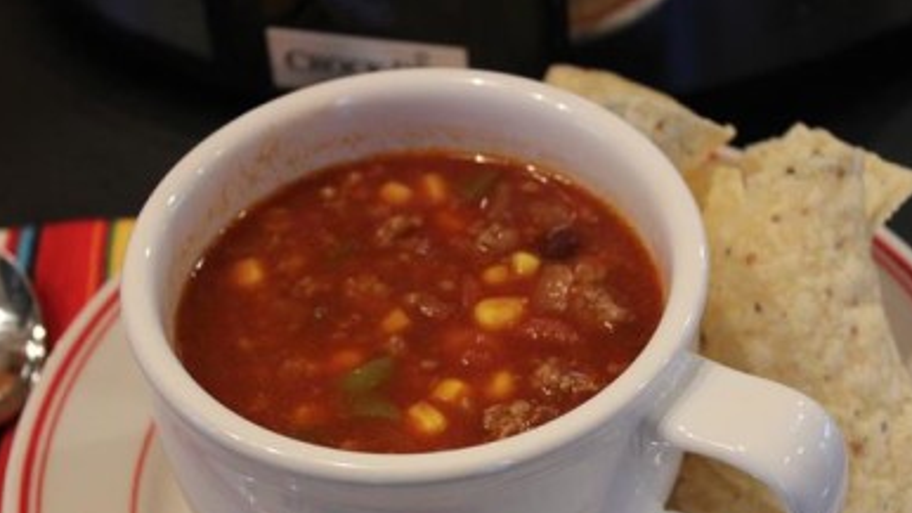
How much distance separates the camera from the white ceramic mug @ column 511, row 488? Reply in plain English. Answer: Maybe 42.0 cm.
How far from the camera would you say the red tomato broth @ column 417, row 303 is? Reply in plain English. Answer: The camera is 46.5 cm from the red tomato broth @ column 417, row 303.
how long is the mug rim @ column 419, row 462
Reply in plain English. Answer: It comes to about 11.1 cm.
How far into the scene is the tortilla chip @ column 825, row 315, counting from the camera? Reply in plain English. Answer: It's roughly 48.7 cm from the lens.
Give the true size of the red tomato broth @ column 417, row 303 along its longest axis. Reply in plain English. Answer: Probably 9.7 cm.
